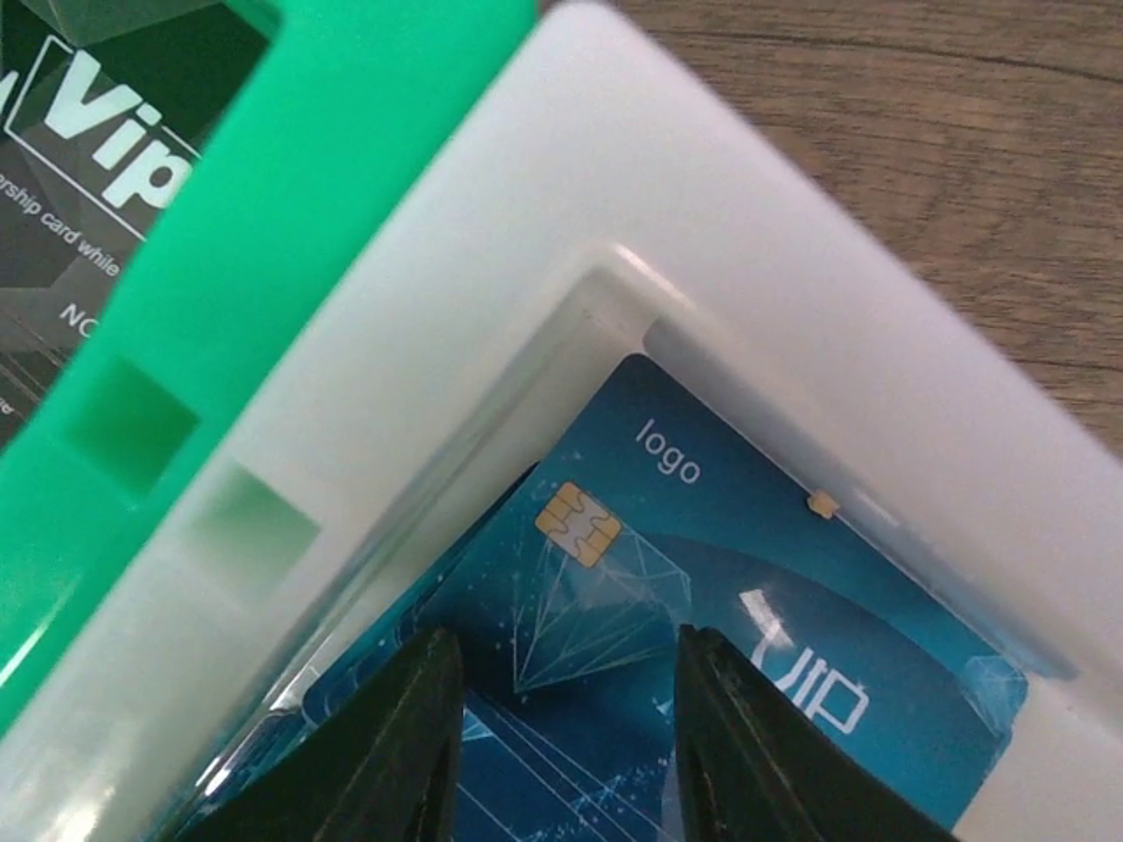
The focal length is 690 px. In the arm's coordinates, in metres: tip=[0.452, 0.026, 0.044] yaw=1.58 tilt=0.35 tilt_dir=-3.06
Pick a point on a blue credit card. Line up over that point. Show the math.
Blue credit card: at (657, 521)
Spot straight below the gripper: (570, 647)
Offset right in the picture ~ 0.013 m
Offset up in the picture ~ 0.019 m
Picture right, in the arm's axes = (cos(yaw), sin(yaw)) = (cos(1.58), sin(1.58)) = (-0.009, 1.000)
Picture up, in the arm's axes = (-sin(yaw), cos(yaw)) = (-1.000, -0.009)
Move = offset right * picture right + offset up * picture up = 0.013 * (-0.009, 1.000) + 0.019 * (-1.000, -0.009) = (-0.019, 0.013) m
Target = tip + move = (0.452, 0.026) + (-0.019, 0.013) = (0.433, 0.039) m
Distance to move = sqrt((-0.019)**2 + 0.013**2) = 0.023 m
Lined up already (within 0.02 m)? 0.023 >= 0.02, so no
